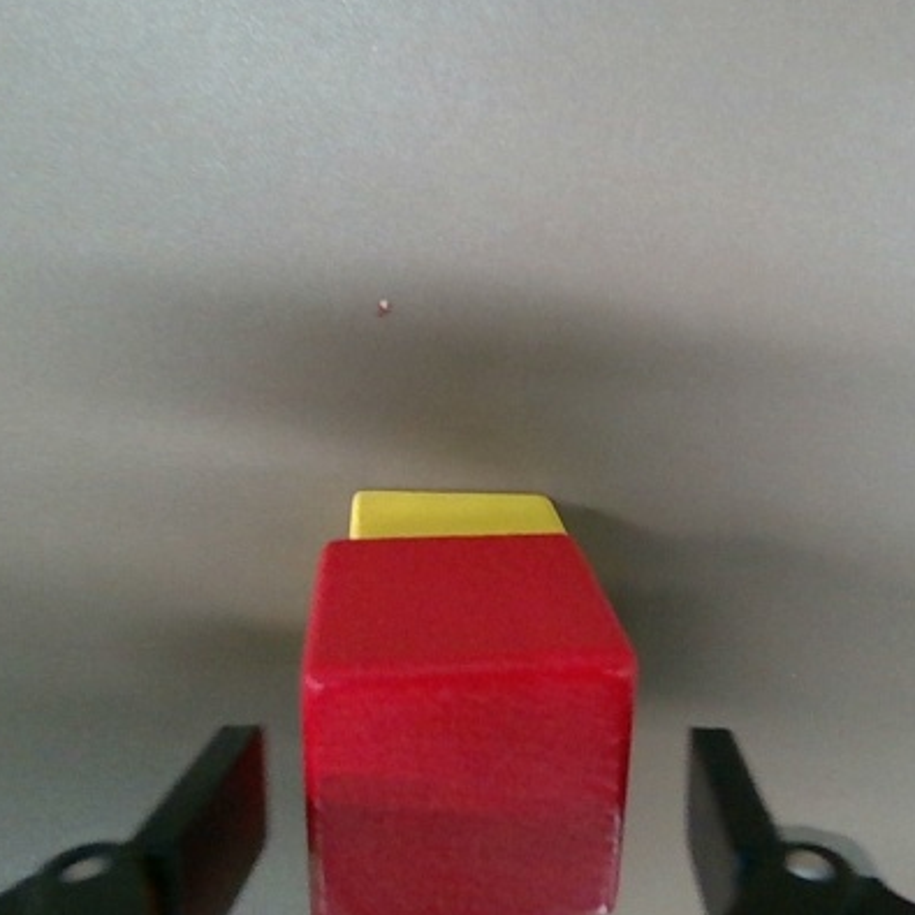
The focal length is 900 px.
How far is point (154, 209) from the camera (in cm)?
19.7
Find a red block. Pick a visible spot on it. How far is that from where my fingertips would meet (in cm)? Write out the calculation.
Where the fingertips would meet: pixel (476, 764), depth: about 16.4 cm
Red block: pixel (466, 659), depth: about 14.3 cm
Ahead = object depth - fingertip depth = 14.3 - 16.4 = -2.1 cm
Right of the fingertips: about 0.0 cm
Down from the fingertips: about -2.5 cm
Distance = sqrt(ahead^2 + right^2 + down^2) = sqrt((-2.1)^2 + 0.0^2 + (-2.5)^2) = 3.3 cm
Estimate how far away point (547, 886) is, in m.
0.154
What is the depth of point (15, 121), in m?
0.187
